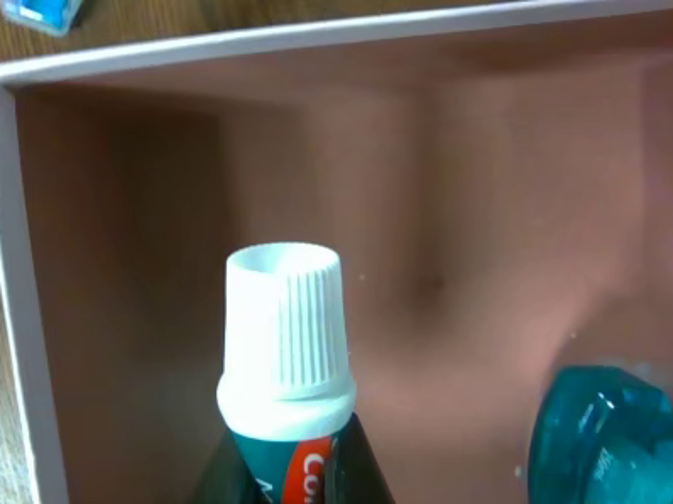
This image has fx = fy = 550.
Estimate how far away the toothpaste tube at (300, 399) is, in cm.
8.1
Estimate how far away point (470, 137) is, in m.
0.200
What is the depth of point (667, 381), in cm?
20.9
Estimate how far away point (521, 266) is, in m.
0.205
